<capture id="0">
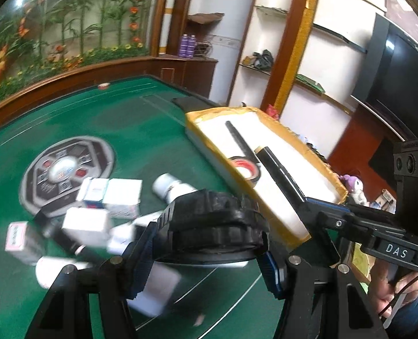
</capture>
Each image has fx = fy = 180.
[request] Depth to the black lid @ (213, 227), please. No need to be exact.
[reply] It's roughly 7 cm from the lens.
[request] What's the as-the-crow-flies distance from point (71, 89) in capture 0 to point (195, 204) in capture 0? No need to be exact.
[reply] Around 131 cm, point to point.
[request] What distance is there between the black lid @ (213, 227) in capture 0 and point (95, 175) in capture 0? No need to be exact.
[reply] About 24 cm.
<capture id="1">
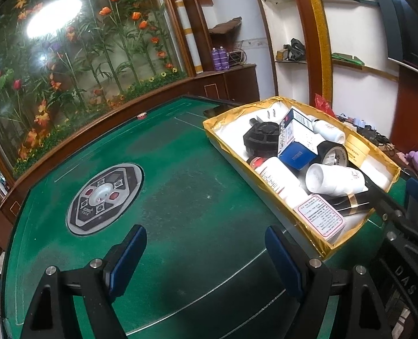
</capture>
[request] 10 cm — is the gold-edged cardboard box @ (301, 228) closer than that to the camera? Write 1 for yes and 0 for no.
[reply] 0
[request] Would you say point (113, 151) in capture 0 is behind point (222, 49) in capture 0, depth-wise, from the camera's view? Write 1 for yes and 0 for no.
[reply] 0
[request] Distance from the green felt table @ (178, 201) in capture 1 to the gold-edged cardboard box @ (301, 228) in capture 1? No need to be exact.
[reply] ~17 cm
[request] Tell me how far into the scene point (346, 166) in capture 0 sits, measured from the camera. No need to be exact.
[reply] That's 105 cm.
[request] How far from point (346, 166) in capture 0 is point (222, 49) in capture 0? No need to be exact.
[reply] roughly 148 cm
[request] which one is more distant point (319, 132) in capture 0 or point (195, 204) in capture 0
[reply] Point (319, 132) in capture 0 is further.
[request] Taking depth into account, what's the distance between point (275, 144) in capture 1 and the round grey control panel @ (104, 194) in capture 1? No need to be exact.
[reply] Roughly 31 cm in a straight line.
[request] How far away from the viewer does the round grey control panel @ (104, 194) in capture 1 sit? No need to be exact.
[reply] Depth: 30 cm.
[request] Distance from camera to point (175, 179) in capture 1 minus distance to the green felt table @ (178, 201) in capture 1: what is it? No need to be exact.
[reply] That's about 4 cm.
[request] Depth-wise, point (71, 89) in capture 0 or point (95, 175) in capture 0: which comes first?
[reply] Pretty sure it's point (95, 175) in capture 0.
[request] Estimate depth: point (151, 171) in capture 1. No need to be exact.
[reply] Estimated at 32 cm.
